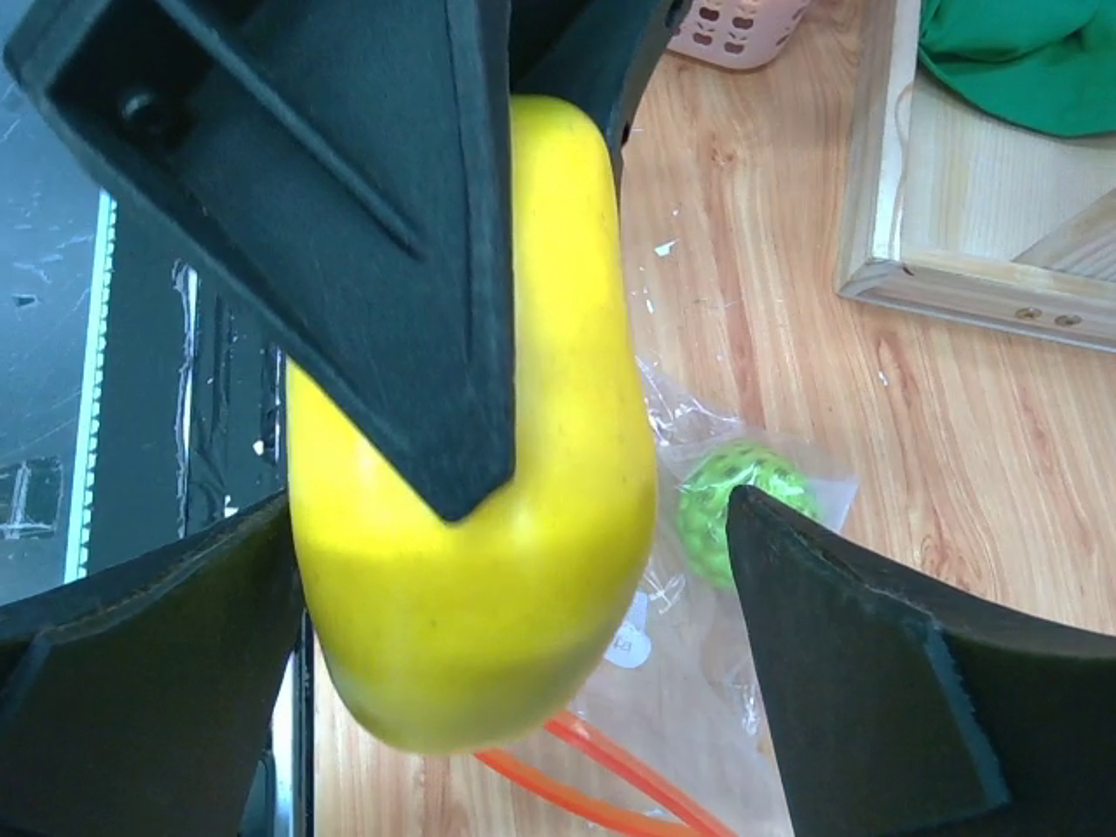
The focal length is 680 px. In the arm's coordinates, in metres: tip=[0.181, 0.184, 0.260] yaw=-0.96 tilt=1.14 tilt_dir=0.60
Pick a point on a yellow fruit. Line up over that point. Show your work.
Yellow fruit: at (462, 628)
Going straight down, the gripper lands at: (523, 503)
Offset right in the image ≈ -0.009 m
Offset up in the image ≈ -0.024 m
Image right, in the arm's axes = (cos(yaw), sin(yaw)) = (cos(-0.96), sin(-0.96)) = (0.574, -0.819)
Image up, in the arm's axes = (-sin(yaw), cos(yaw)) = (0.819, 0.574)
Move = offset right * image right + offset up * image up = -0.009 * (0.574, -0.819) + (-0.024) * (0.819, 0.574) = (-0.025, -0.006) m
New position = tip + move = (0.181, 0.184) + (-0.025, -0.006) = (0.156, 0.178) m
Distance to move = sqrt((-0.025)^2 + (-0.006)^2) = 0.026 m
Lined up before moving (within 0.02 m)? 0.026 >= 0.02, so no
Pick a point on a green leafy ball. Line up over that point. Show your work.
Green leafy ball: at (741, 462)
Going straight down, the gripper lands at: (523, 503)
Offset right in the image ≈ 0.107 m
Offset up in the image ≈ 0.046 m
Image right, in the arm's axes = (cos(yaw), sin(yaw)) = (cos(-0.96), sin(-0.96)) = (0.574, -0.819)
Image up, in the arm's axes = (-sin(yaw), cos(yaw)) = (0.819, 0.574)
Move = offset right * image right + offset up * image up = 0.107 * (0.574, -0.819) + 0.046 * (0.819, 0.574) = (0.099, -0.061) m
New position = tip + move = (0.181, 0.184) + (0.099, -0.061) = (0.280, 0.123) m
Distance to move = sqrt(0.099^2 + (-0.061)^2) = 0.116 m
Lined up before moving (within 0.02 m)? 0.116 >= 0.02, so no
